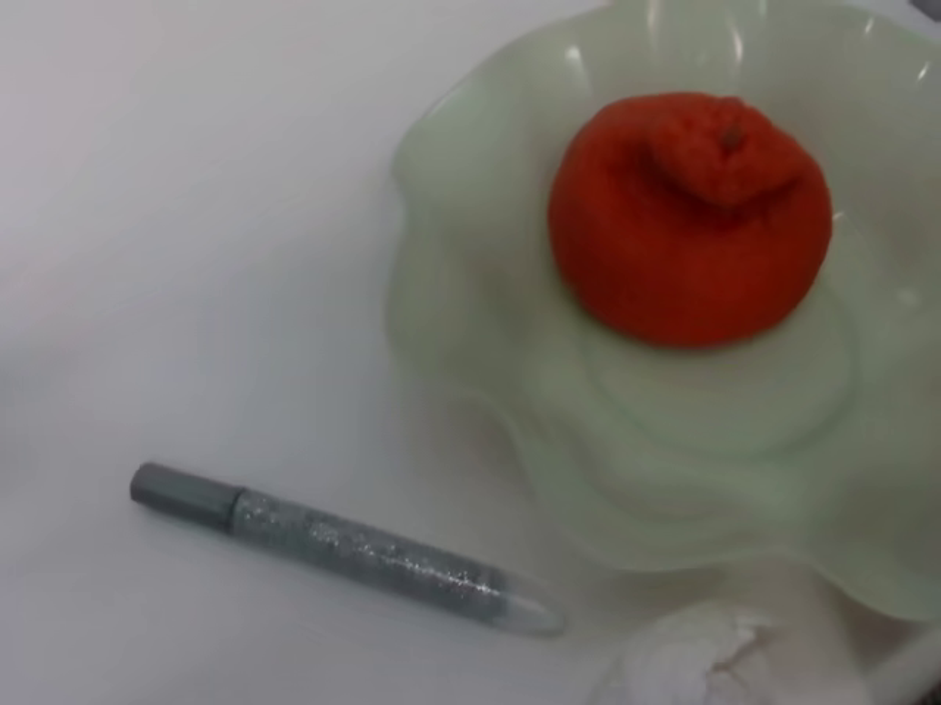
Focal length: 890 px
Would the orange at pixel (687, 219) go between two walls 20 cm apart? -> yes
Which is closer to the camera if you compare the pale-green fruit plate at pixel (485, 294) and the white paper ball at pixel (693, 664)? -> the white paper ball
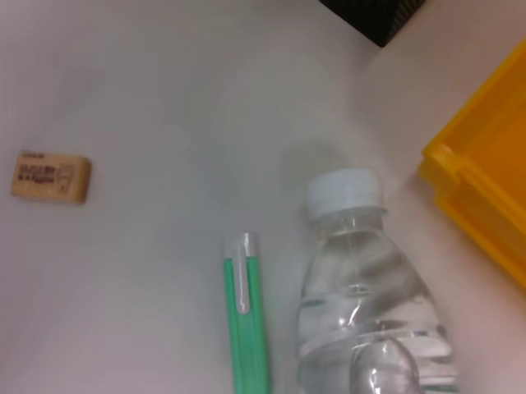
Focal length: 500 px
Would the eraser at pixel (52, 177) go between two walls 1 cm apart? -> no
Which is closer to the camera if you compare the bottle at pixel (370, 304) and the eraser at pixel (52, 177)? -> the bottle
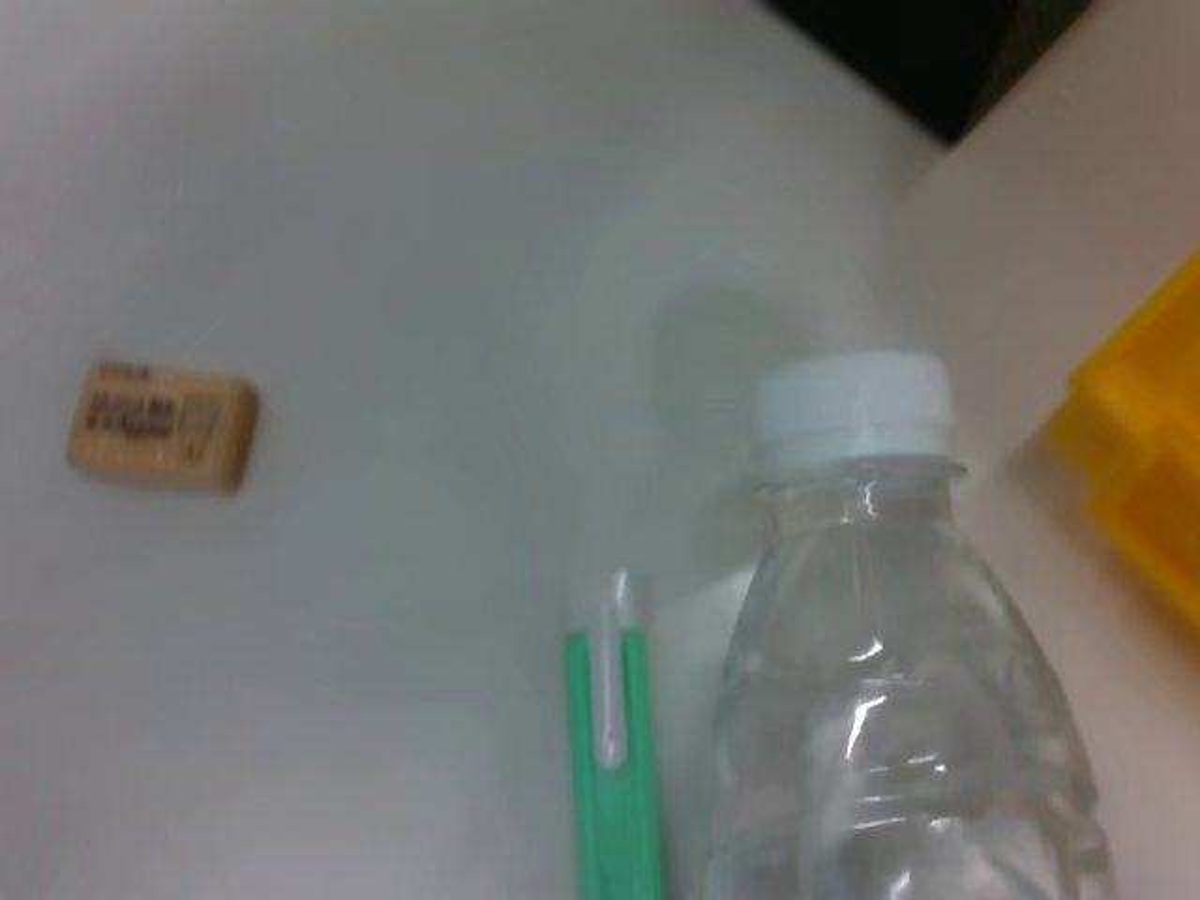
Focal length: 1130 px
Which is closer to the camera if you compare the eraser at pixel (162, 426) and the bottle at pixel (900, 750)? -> the bottle
